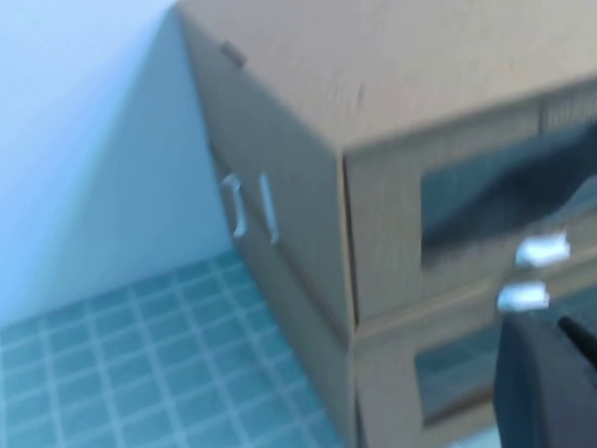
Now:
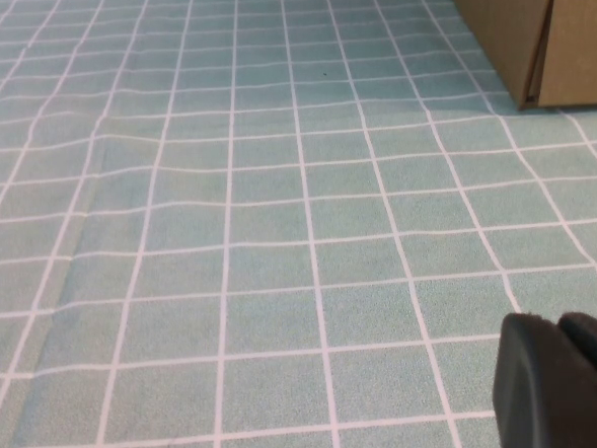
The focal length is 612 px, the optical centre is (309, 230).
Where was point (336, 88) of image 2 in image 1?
out of view
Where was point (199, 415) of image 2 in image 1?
out of view
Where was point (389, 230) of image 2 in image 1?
out of view
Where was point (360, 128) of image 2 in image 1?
out of view
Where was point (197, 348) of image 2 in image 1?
out of view
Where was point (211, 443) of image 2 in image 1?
out of view
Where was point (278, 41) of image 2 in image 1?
[104, 417]
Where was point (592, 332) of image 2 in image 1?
on the gripper
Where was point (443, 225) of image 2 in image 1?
out of view
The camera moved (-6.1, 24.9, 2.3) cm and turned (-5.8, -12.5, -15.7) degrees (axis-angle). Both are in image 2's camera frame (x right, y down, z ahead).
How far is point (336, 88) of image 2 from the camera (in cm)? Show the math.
In image 1: out of view, so can't triangulate
Estimated depth ≈ 49.4 cm
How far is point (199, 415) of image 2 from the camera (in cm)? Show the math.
In image 1: out of view, so can't triangulate
Estimated depth ≈ 26.3 cm
